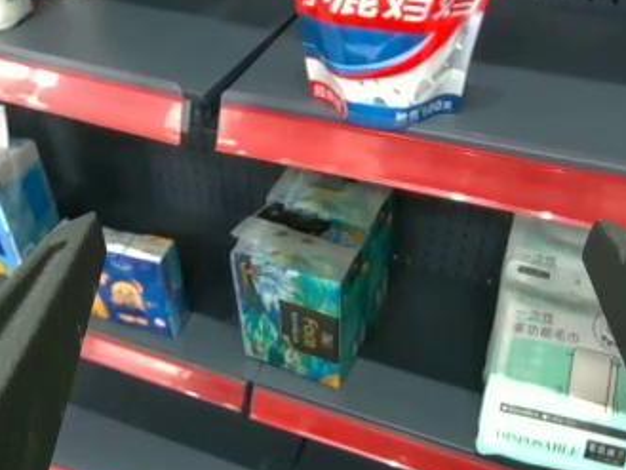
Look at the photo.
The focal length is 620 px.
> Give the 3D distance separating the white box at (567, 372) and the pouch at (389, 10).
463 millimetres
> Given the spot at (510, 467) and the pouch at (389, 10), return the one farther from the camera.
The spot at (510, 467)
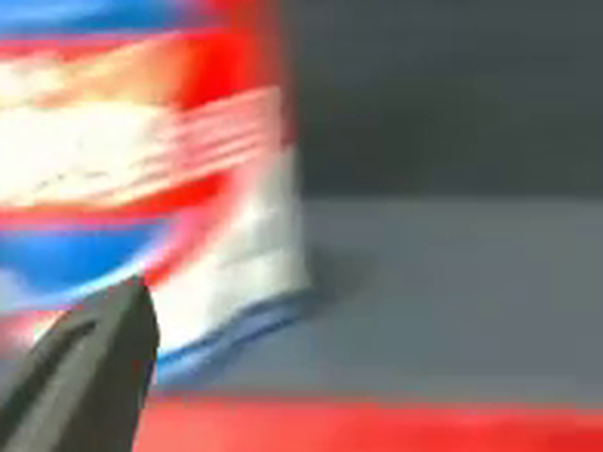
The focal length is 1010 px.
> Give the 3D distance separating the bag at (47, 84) and the spot at (244, 392).
128 millimetres
> Given the spot at (589, 275) and the bag at (47, 84), return the one farther from the camera.
The spot at (589, 275)
